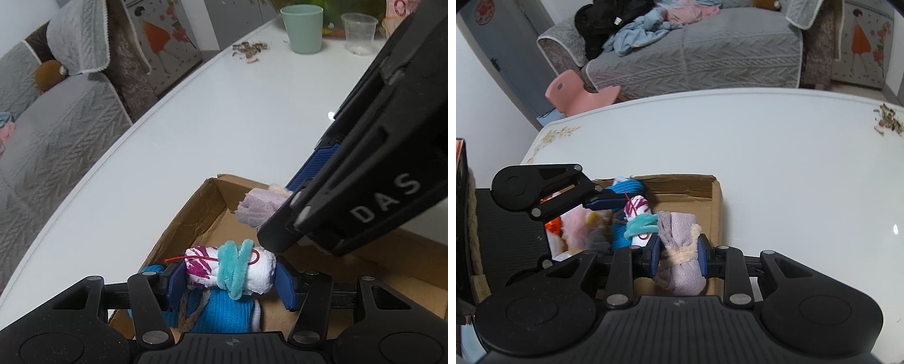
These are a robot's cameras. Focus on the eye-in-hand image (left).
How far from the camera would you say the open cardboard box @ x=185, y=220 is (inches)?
Around 7.5in.
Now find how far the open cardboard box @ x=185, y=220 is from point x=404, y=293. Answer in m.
That's roughly 0.180m.
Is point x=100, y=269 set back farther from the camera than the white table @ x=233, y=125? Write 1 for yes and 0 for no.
0
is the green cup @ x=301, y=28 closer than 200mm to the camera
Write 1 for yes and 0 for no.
0
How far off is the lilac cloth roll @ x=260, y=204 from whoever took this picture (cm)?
Depth: 11.7cm.
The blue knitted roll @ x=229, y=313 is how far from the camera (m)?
Approximately 0.135m.
